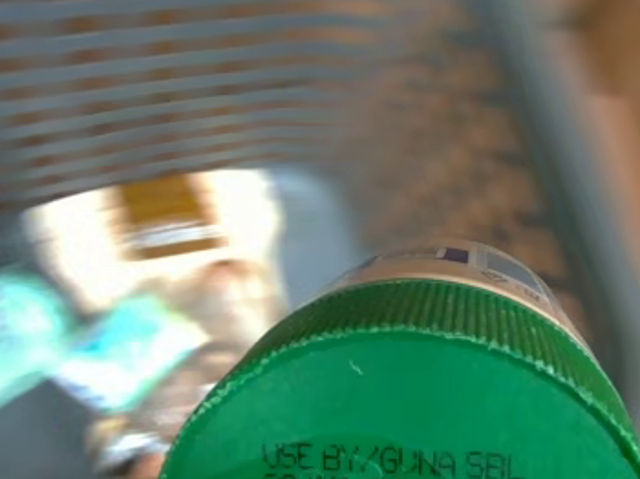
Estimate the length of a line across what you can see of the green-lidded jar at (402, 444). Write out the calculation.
Actual size ≈ 5.4 cm
Edge pixels: (176, 444), (637, 444)
Size in pixels = 637 - 176 = 461 px
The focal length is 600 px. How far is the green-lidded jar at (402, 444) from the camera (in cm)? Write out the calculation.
Distance from the camera = focal length × actual size / size in pixels = 600 × 5.4 / 461 = 7.0 cm
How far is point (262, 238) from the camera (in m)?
0.45
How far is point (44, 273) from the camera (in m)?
0.40
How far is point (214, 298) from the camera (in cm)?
41.3
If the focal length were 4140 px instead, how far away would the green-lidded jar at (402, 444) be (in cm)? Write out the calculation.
Distance from the camera = focal length × actual size / size in pixels = 4140 × 5.4 / 461 = 48.5 cm
